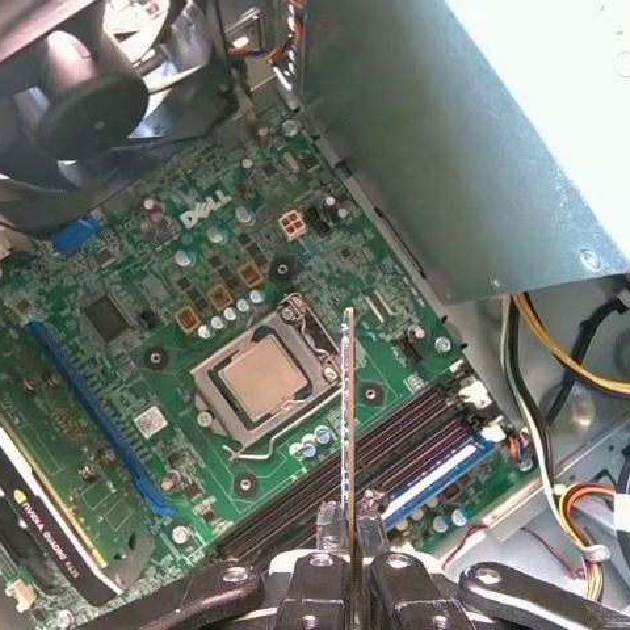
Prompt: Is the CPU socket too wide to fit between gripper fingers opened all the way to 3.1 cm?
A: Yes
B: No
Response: A: Yes

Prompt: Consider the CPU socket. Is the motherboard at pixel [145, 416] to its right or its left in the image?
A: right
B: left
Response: B: left

